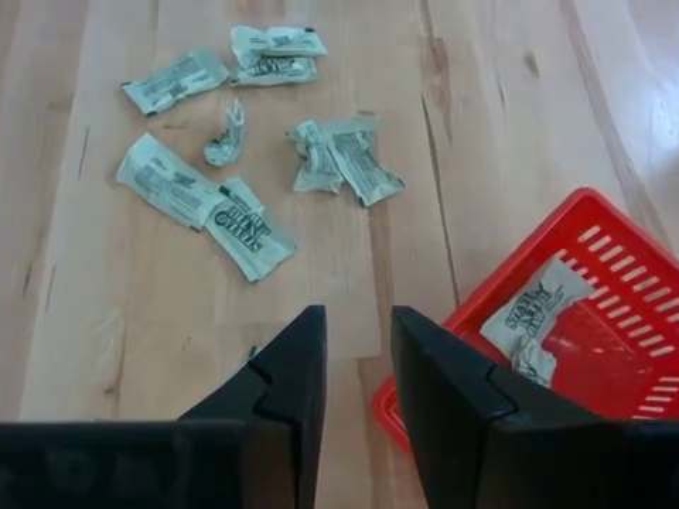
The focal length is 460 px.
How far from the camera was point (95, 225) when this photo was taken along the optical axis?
0.249m

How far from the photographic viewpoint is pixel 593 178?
296 millimetres

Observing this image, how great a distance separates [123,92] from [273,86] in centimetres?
9.3

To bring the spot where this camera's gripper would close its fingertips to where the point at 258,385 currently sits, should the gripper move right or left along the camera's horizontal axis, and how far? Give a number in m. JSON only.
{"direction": "left", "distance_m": 0.019}

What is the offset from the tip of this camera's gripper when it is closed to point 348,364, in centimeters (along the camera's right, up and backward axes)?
(-0.3, -3.8, -12.8)

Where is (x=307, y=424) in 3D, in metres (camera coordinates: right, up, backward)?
(-0.004, -0.023, -0.062)

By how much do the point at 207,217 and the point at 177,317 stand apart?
0.188 ft

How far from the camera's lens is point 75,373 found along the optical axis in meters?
0.221

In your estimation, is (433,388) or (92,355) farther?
(92,355)

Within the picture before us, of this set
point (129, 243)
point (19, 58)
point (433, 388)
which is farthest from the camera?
point (19, 58)

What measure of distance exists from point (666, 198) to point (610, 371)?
4.95 inches

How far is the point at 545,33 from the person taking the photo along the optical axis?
33.8cm

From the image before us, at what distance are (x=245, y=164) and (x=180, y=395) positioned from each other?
0.133 m

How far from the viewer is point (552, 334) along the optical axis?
0.825ft

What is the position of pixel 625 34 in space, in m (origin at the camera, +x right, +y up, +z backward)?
(0.213, 0.164, -0.346)

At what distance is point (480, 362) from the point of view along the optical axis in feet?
0.259

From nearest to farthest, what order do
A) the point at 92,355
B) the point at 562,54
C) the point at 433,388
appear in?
the point at 433,388
the point at 92,355
the point at 562,54

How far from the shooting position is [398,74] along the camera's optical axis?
1.014 feet

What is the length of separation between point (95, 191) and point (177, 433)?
0.849 feet

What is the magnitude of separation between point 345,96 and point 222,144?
3.42 inches

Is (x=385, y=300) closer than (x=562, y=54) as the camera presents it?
Yes

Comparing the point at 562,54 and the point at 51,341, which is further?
the point at 562,54

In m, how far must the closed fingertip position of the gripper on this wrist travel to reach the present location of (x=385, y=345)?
0.138

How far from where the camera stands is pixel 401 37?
32.1cm

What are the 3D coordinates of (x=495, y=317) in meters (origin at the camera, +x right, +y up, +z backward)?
(0.081, -0.033, -0.243)

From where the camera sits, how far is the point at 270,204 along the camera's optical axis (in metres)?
0.264

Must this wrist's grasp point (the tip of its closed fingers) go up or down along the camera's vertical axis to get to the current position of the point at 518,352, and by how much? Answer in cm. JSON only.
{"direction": "down", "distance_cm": 3.2}
